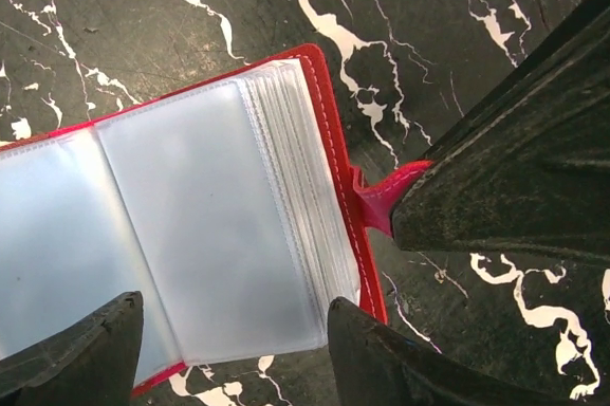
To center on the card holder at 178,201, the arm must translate left.
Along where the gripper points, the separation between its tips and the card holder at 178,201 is 1in.
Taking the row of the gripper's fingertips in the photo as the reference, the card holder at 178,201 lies above it.
